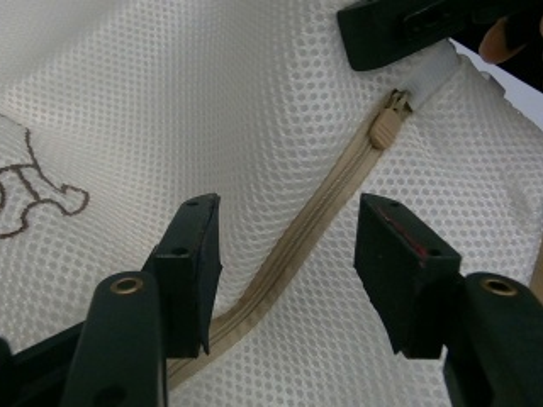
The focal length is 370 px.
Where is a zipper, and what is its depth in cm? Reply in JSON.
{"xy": [379, 129], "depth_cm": 15.5}
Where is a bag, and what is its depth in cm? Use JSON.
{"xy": [89, 111], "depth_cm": 20.5}
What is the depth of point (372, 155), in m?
0.159
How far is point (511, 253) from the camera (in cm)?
16.3
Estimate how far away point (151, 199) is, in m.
0.188
